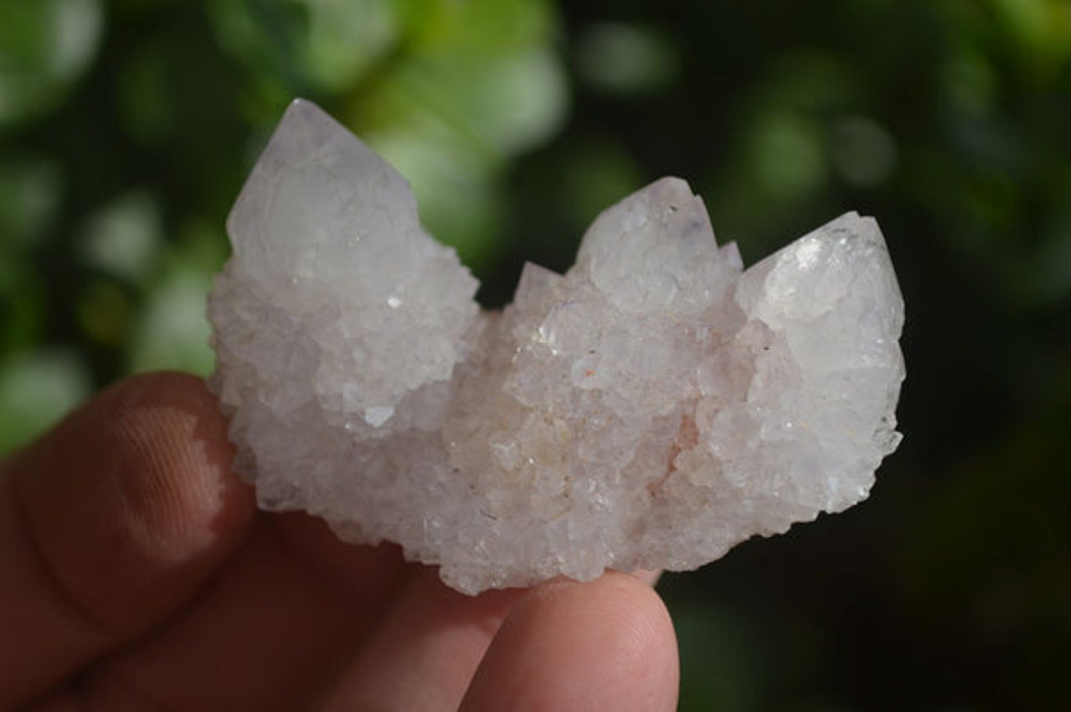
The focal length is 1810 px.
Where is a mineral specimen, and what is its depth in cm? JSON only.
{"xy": [541, 379], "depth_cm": 14.7}
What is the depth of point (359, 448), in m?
0.153
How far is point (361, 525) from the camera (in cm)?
15.3
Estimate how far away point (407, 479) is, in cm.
15.2
